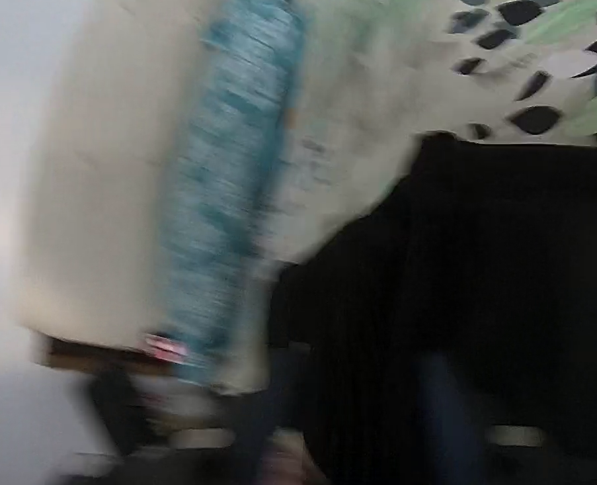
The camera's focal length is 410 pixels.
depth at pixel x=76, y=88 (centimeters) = 87.6
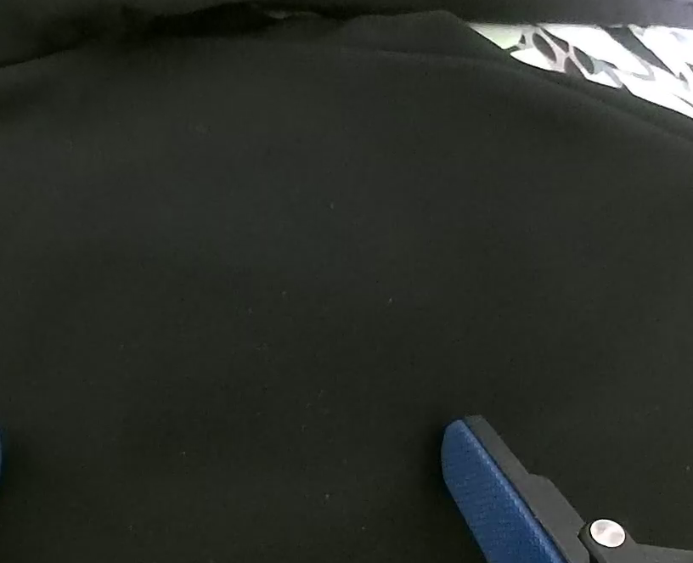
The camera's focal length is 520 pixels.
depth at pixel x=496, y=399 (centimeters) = 11.5
